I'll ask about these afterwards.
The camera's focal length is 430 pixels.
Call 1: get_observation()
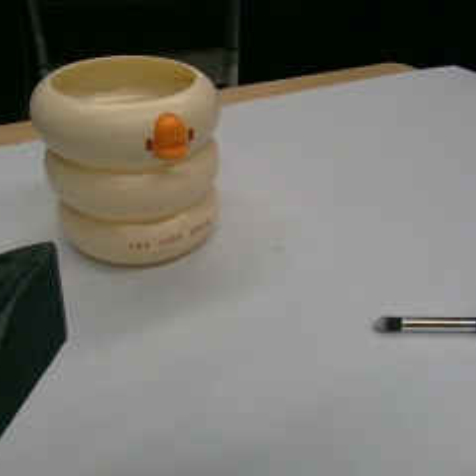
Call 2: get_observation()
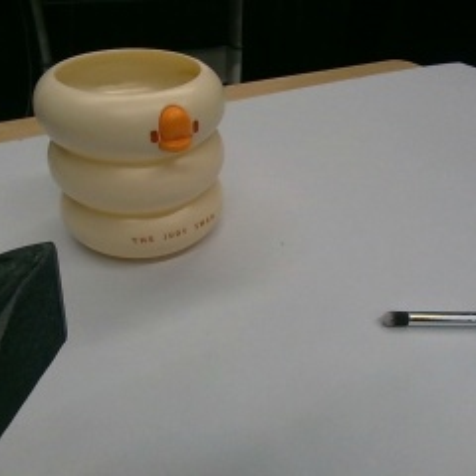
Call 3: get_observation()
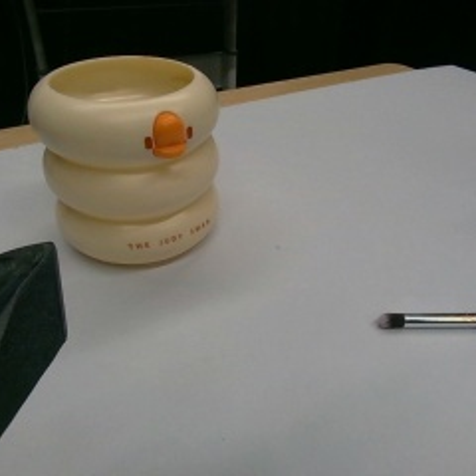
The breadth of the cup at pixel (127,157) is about ninety-seven millimetres.
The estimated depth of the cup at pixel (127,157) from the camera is two hundred ten millimetres.
